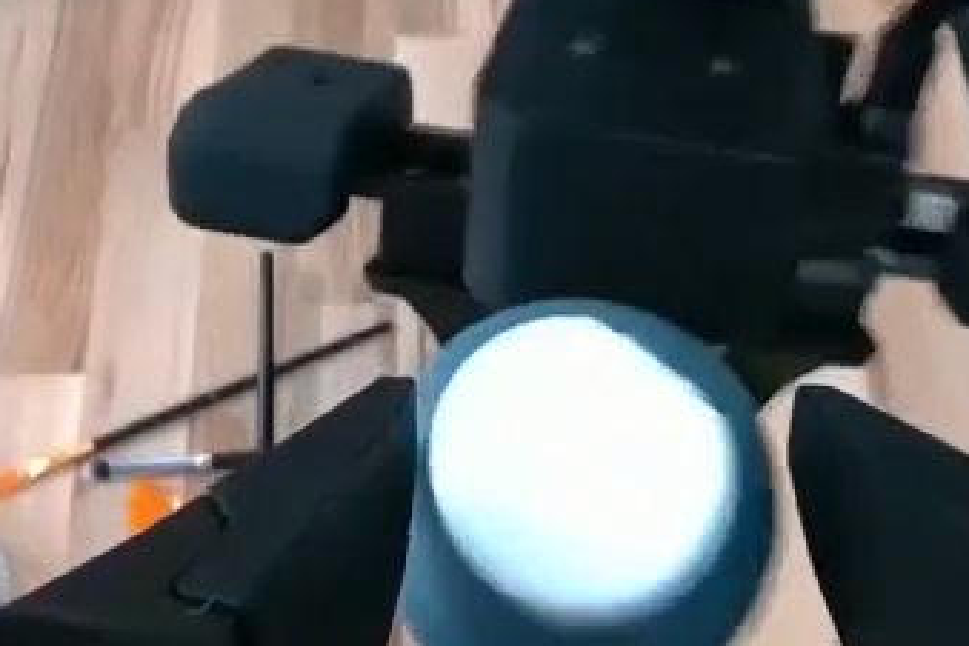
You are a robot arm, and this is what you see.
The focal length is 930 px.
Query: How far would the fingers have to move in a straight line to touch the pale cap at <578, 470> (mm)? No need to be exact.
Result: 28 mm
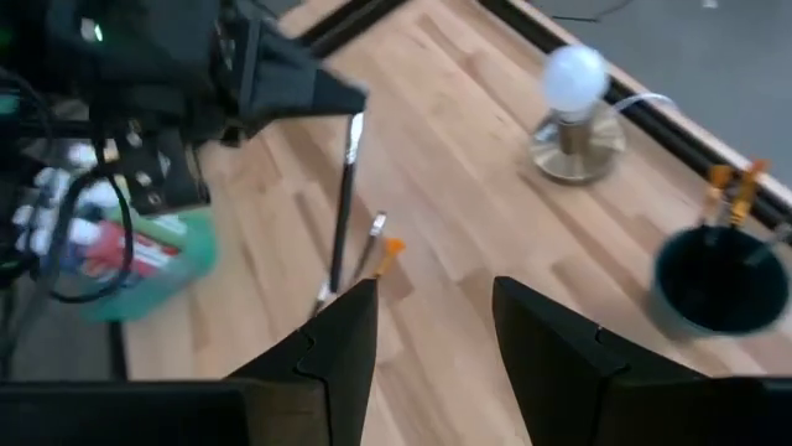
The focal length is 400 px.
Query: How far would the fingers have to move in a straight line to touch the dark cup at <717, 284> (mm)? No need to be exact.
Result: 308 mm
